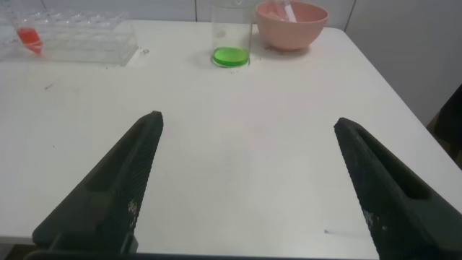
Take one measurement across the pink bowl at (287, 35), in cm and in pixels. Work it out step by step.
Physical size ≈ 12.8 cm
Edge pixels: (257, 24), (322, 27)
Size in the image = √((322 - 257)² + (27 - 24)²) = 65 px
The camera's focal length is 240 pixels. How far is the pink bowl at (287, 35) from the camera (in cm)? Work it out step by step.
Distance = focal length × physical size / size in the image = 240 × 12.8 / 65 = 47.3 cm
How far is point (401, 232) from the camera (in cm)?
7.4
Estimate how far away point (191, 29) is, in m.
0.588
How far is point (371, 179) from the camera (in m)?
0.091
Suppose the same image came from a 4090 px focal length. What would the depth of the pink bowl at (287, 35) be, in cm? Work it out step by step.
Distance = focal length × physical size / size in the image = 4090 × 12.8 / 65 = 805.4 cm
